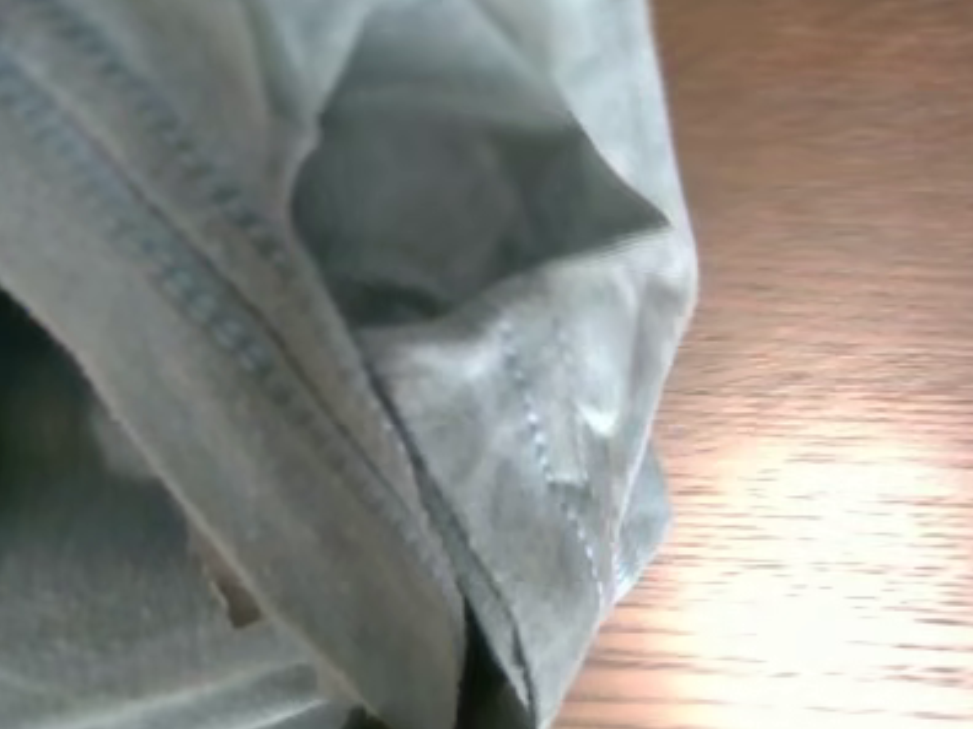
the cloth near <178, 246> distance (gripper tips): 0.062 m
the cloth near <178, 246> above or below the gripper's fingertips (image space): above
